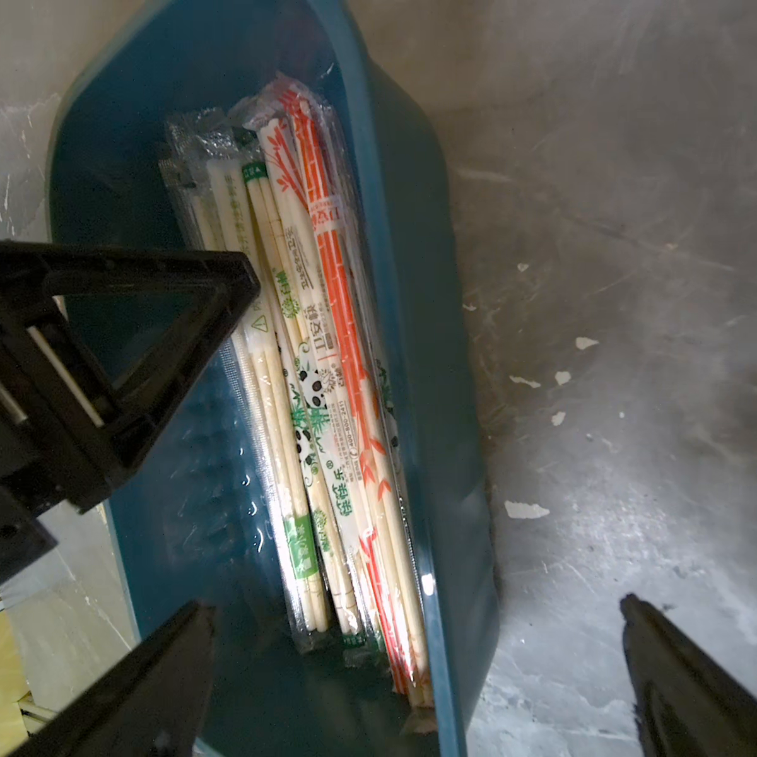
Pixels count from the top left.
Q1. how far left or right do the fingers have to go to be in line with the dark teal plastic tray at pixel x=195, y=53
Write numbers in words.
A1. Left by seven centimetres.

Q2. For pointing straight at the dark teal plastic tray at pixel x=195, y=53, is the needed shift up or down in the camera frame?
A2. Up.

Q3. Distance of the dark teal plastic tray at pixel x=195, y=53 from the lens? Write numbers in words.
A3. Fourteen centimetres.

